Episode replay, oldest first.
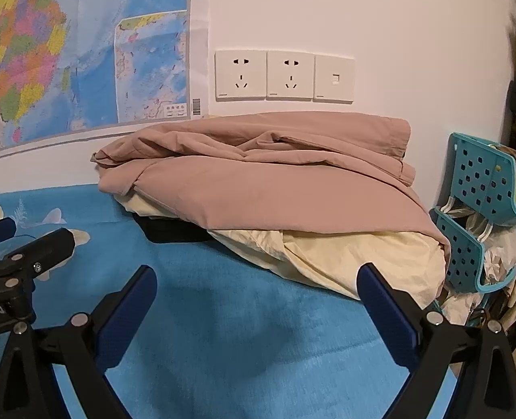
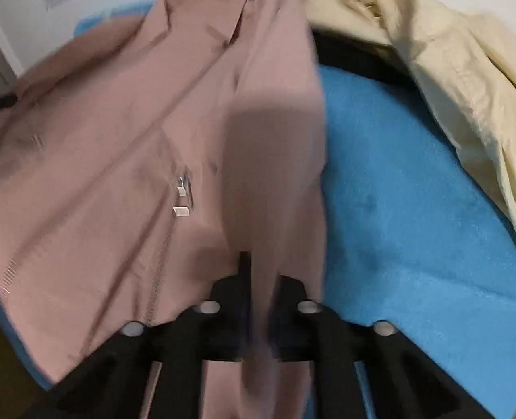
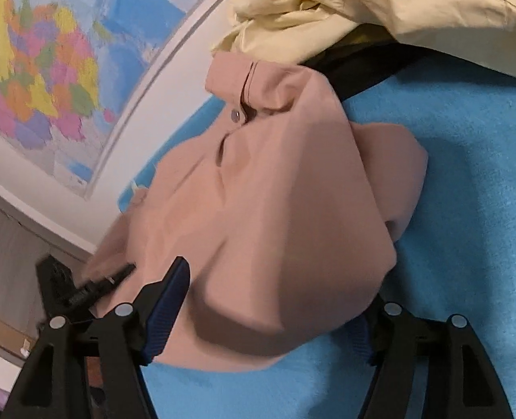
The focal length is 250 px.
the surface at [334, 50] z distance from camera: 0.17 meters
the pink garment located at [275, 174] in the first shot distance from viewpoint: 0.27 meters
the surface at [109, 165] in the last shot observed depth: 0.57 meters
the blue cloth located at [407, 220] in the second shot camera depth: 0.19 meters
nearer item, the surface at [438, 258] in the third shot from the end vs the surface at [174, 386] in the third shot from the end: the surface at [174, 386] in the third shot from the end
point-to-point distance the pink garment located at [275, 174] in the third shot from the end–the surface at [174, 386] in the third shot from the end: 0.24 meters
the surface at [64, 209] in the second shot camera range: 0.18 meters
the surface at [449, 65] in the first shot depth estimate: 0.39 meters
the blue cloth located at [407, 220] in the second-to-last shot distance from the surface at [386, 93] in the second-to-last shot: 0.17 meters
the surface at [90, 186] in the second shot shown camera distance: 0.19 meters
